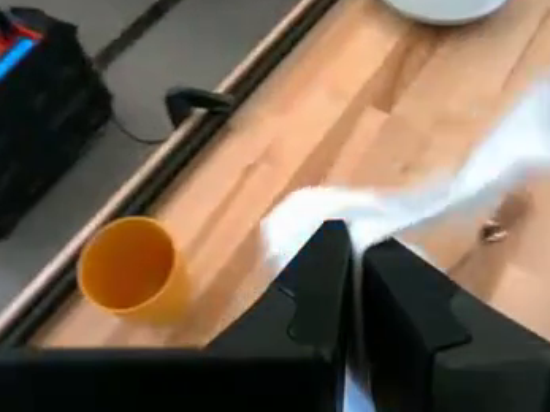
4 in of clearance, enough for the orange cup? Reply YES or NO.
YES
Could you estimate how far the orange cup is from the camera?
roughly 18.0 in
